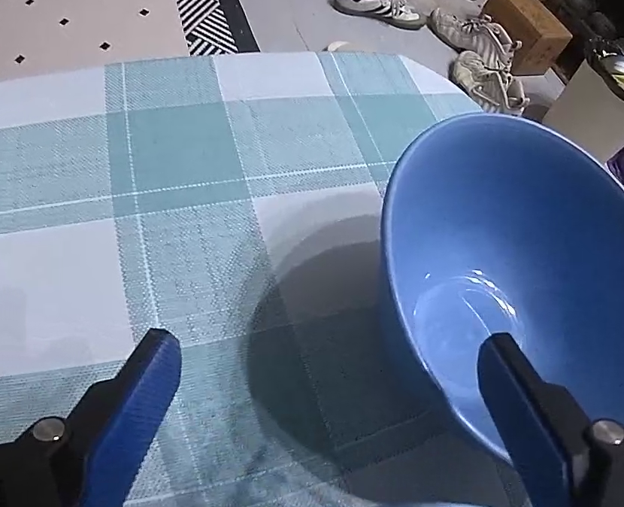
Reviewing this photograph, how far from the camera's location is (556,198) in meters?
0.234

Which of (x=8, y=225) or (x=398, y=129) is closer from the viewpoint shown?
(x=8, y=225)

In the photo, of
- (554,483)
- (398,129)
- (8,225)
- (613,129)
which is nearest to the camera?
(554,483)

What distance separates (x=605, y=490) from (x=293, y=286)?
0.198 m

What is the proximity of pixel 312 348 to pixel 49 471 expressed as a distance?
175 mm

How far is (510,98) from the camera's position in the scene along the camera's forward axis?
1.237 metres

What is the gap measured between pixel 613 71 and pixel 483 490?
1.256 metres

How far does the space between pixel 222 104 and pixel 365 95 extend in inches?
4.33

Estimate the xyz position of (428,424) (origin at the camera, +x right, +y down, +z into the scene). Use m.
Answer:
(0.060, 0.090, 0.223)

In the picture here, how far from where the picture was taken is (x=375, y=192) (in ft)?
0.942

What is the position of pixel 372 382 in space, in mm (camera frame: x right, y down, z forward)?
(30, 66, 228)

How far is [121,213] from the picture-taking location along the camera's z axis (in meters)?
0.234

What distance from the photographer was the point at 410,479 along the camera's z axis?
208 millimetres

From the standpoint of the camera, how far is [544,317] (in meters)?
0.249

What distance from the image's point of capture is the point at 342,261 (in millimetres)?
258

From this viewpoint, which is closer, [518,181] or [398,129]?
[518,181]

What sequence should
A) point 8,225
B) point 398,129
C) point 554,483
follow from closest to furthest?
point 554,483 → point 8,225 → point 398,129

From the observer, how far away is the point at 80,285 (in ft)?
0.691

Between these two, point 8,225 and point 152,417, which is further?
point 8,225

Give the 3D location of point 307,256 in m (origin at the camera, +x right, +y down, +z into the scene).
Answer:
(-0.002, 0.002, 0.253)

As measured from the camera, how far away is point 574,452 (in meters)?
0.065

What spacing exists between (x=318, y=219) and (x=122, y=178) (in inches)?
4.57

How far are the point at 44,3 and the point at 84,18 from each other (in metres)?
0.185
